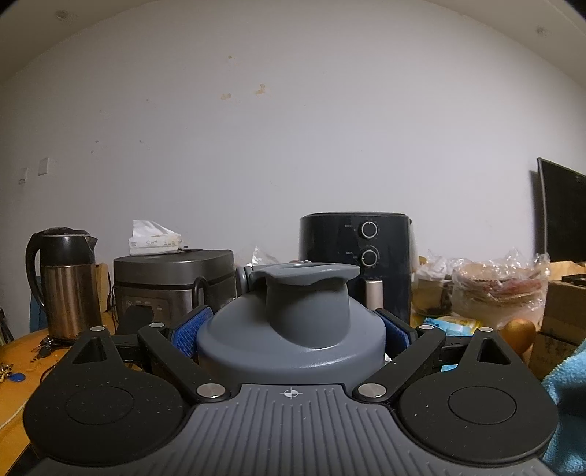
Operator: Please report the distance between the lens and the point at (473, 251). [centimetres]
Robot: 101.1 cm.
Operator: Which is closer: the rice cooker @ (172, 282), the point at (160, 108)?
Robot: The rice cooker @ (172, 282).
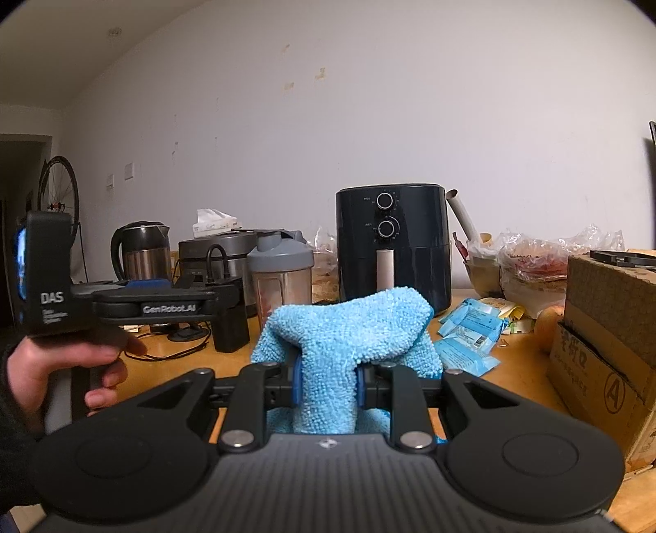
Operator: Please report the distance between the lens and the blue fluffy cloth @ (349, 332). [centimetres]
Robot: 11.1 cm.
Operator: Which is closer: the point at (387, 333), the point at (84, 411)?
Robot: The point at (387, 333).
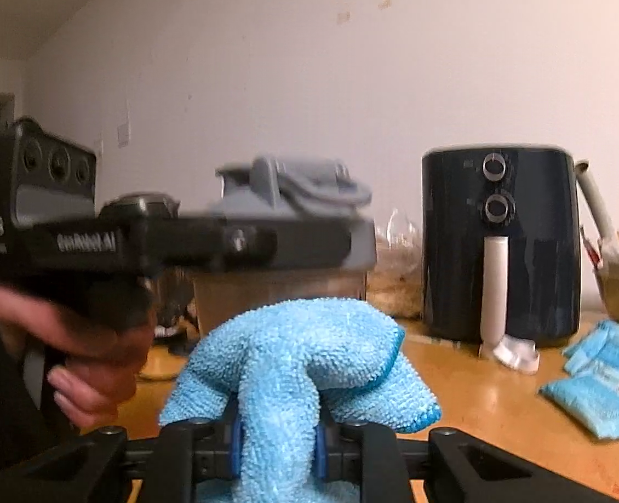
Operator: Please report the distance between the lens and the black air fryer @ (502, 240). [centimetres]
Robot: 47.8 cm.
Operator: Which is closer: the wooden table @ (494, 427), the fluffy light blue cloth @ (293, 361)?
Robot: The fluffy light blue cloth.
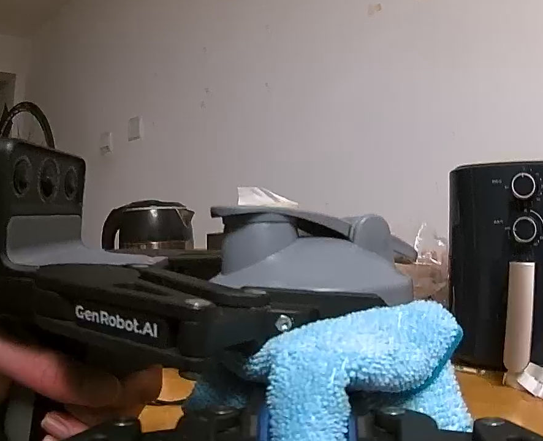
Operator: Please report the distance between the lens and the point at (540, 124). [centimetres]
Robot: 89.3 cm.
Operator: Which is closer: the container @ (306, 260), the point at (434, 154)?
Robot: The container @ (306, 260).
